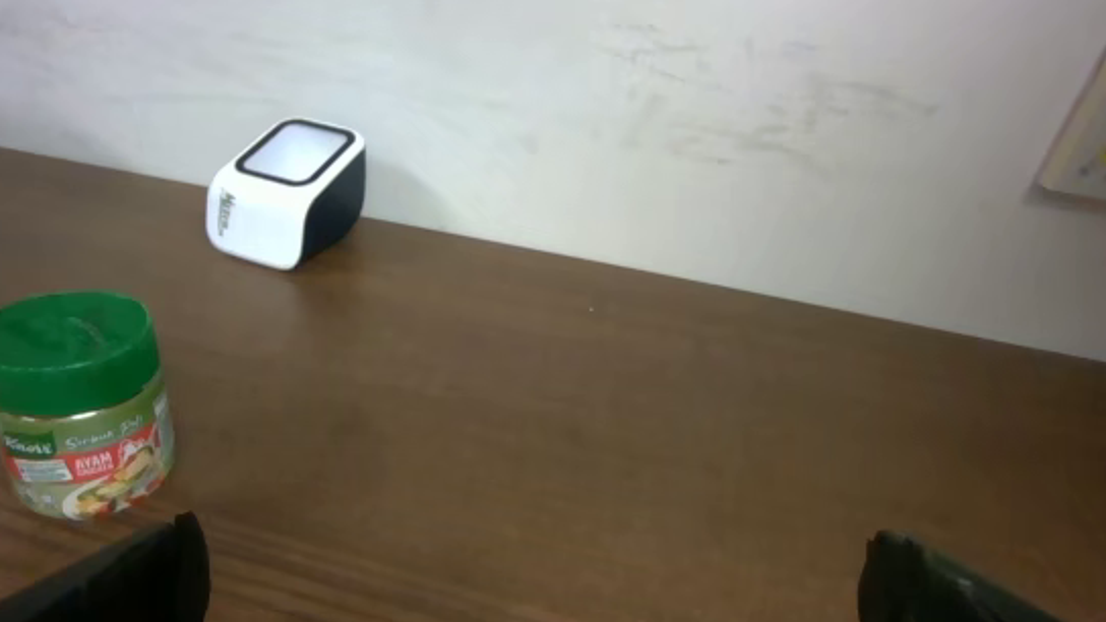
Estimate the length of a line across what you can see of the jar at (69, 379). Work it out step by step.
Actual size ≈ 9.9 cm
Endpoints: (50, 295), (101, 513)
Size in the image = sqrt((101 - 50)^2 + (513 - 295)^2) = 224 px
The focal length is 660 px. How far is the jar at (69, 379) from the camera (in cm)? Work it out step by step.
Distance = focal length * actual size / size in the image = 660 * 9.9 / 224 = 29.2 cm
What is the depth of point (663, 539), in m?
0.335
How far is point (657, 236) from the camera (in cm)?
61.4
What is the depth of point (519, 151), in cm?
59.7
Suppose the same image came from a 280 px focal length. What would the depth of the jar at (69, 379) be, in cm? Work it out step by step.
Distance = focal length * actual size / size in the image = 280 * 9.9 / 224 = 12.4 cm
